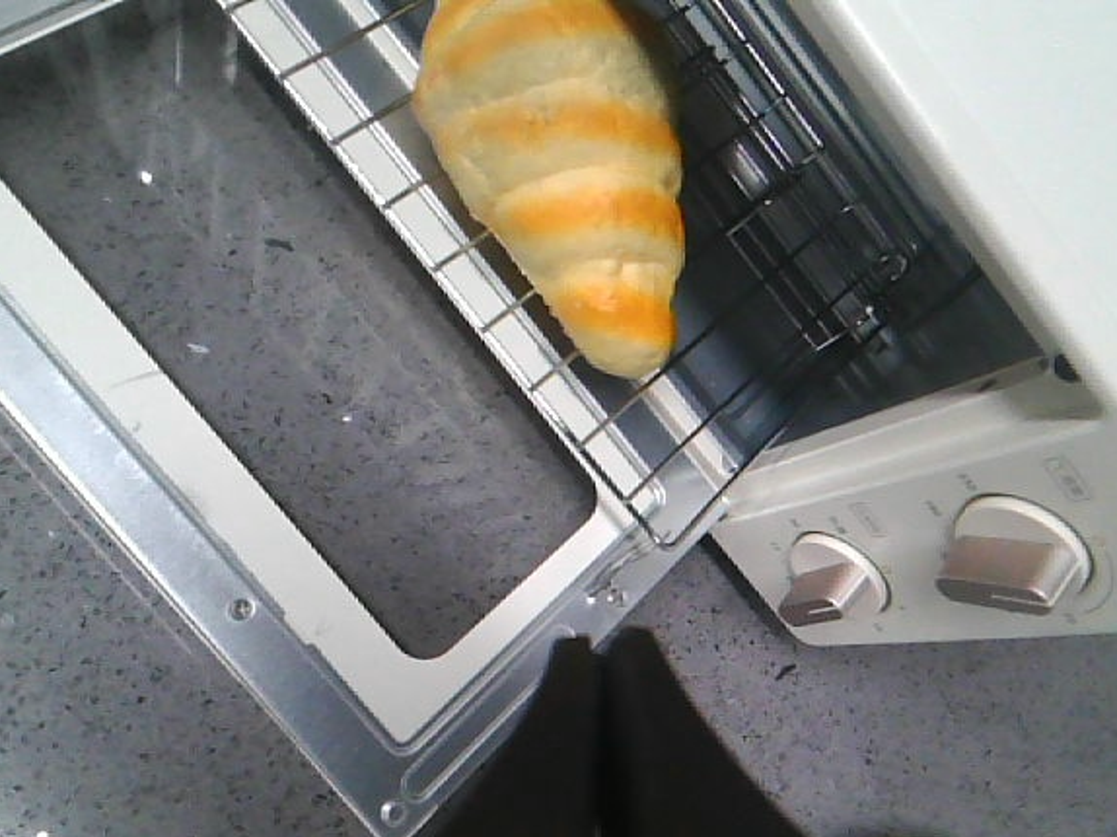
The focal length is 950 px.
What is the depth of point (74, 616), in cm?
28.4
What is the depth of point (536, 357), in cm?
29.8
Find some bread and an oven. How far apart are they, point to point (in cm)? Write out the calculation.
Bread: pixel (543, 96), depth ≈ 26.3 cm
Oven: pixel (933, 407), depth ≈ 27.6 cm
Gap across the image ≈ 14.0 cm
Depth gap = 27.6 - 26.3 = 1.3 cm
Straight-line distance = √(gap across the image² + depth gap²) = √(14.0² + 1.3²) = 14.1 cm
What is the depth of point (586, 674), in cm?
10.0
